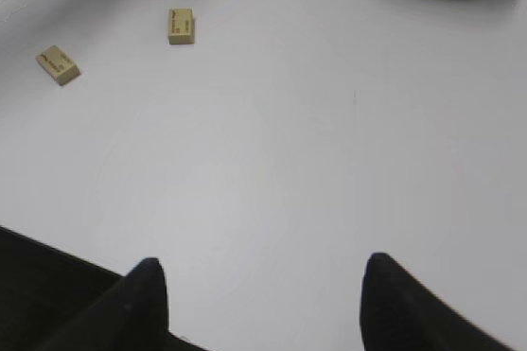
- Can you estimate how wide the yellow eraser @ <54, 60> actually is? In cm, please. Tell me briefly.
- Just about 2.0 centimeters.
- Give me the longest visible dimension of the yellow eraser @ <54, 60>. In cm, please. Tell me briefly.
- 3.3 centimeters or so.
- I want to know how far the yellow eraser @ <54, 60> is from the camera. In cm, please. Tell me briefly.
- It's roughly 40.0 centimeters from the lens.
